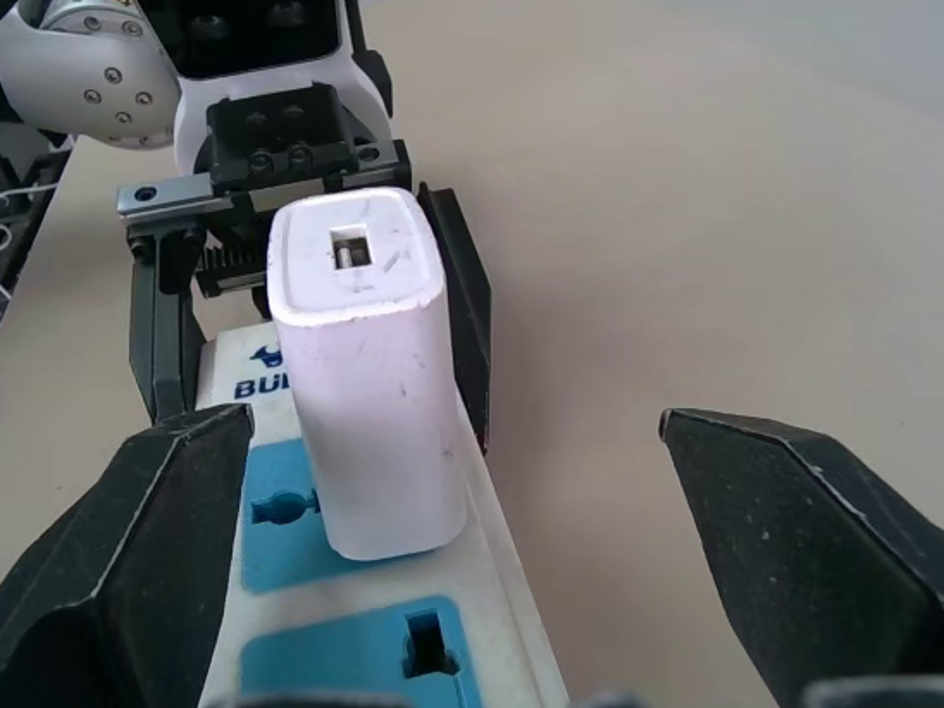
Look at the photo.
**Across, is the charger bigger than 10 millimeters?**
Yes.

